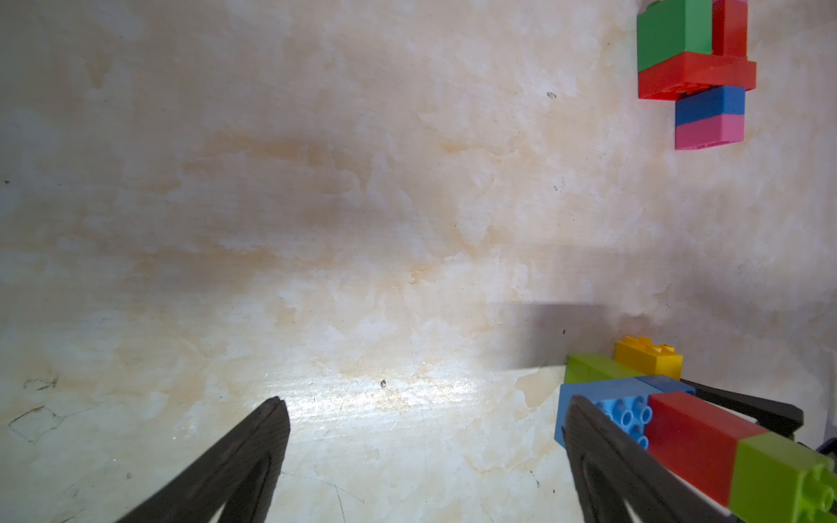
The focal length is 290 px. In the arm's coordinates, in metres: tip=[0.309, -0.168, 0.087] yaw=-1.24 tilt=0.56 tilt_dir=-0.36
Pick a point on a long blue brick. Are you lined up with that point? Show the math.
Long blue brick: at (722, 100)
Spot straight below the gripper: (372, 340)
Error right in the image ≈ 0.262 m
Error up in the image ≈ 0.151 m
Image right, in the arm's axes = (cos(yaw), sin(yaw)) = (cos(-1.24), sin(-1.24)) = (0.325, -0.946)
Image up, in the arm's axes = (-sin(yaw), cos(yaw)) = (0.946, 0.325)
Move = error right · image right + error up · image up = 0.262 · (0.325, -0.946) + 0.151 · (0.946, 0.325) = (0.228, -0.199) m
New position = tip + move = (0.309, -0.168) + (0.228, -0.199) = (0.537, -0.367) m
Length of the move = √(0.228² + (-0.199)²) = 0.303 m
Lined up (within 0.02 m)? 0.303 ≥ 0.02, so no
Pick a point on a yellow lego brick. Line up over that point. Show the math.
Yellow lego brick: at (652, 358)
Spot straight below the gripper: (372, 340)
Error right in the image ≈ 0.202 m
Error up in the image ≈ -0.029 m
Image right, in the arm's axes = (cos(yaw), sin(yaw)) = (cos(-1.24), sin(-1.24)) = (0.325, -0.946)
Image up, in the arm's axes = (-sin(yaw), cos(yaw)) = (0.946, 0.325)
Move = error right · image right + error up · image up = 0.202 · (0.325, -0.946) + (-0.029) · (0.946, 0.325) = (0.038, -0.201) m
New position = tip + move = (0.309, -0.168) + (0.038, -0.201) = (0.347, -0.369) m
Length of the move = √(0.038² + (-0.201)²) = 0.205 m
Lined up to begin with (within 0.02 m)? 0.205 ≥ 0.02, so no
